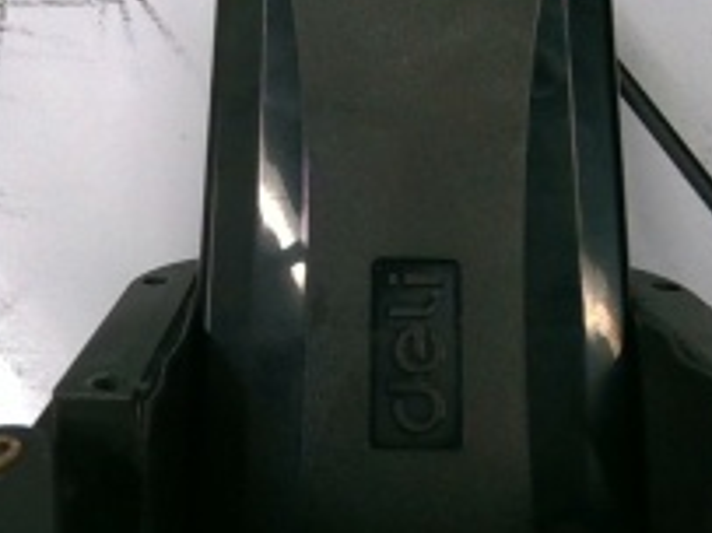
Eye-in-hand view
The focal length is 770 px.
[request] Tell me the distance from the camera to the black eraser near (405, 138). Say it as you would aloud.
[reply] Eighty millimetres
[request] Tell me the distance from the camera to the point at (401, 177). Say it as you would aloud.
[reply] Seventy-nine millimetres
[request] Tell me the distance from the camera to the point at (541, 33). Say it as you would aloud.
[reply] Eighty-three millimetres
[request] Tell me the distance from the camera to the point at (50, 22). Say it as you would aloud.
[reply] One hundred twenty-three millimetres
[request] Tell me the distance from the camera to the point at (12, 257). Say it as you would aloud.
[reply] One hundred fifteen millimetres
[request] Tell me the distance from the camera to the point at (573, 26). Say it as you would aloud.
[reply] Eighty-three millimetres
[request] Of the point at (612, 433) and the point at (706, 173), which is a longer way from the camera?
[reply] The point at (706, 173)
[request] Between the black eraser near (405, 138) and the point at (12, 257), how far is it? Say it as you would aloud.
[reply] Sixty-nine millimetres
